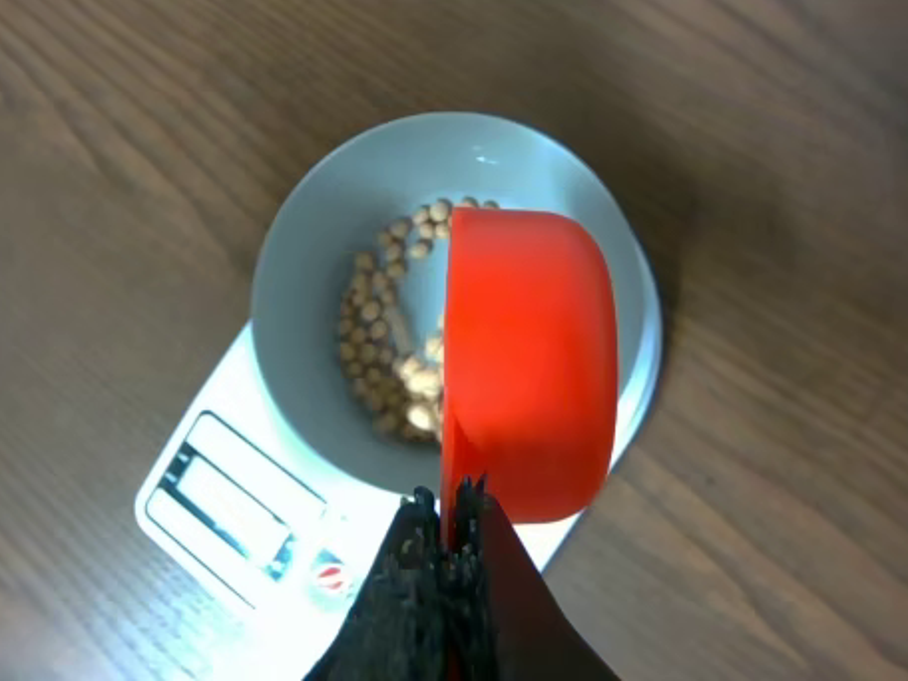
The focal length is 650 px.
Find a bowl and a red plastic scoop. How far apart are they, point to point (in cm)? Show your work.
Bowl: at (429, 156), depth ≈ 21.9 cm
Red plastic scoop: at (530, 321), depth ≈ 10.8 cm
Difference in the image plane ≈ 5.8 cm
Depth difference = 21.9 - 10.8 = 11.1 cm
Distance = √(difference in the image plane² + depth difference²) = √(5.8² + 11.1²) = 12.5 cm
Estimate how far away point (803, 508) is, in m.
0.25
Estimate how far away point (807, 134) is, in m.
0.26
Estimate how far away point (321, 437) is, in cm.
20.3
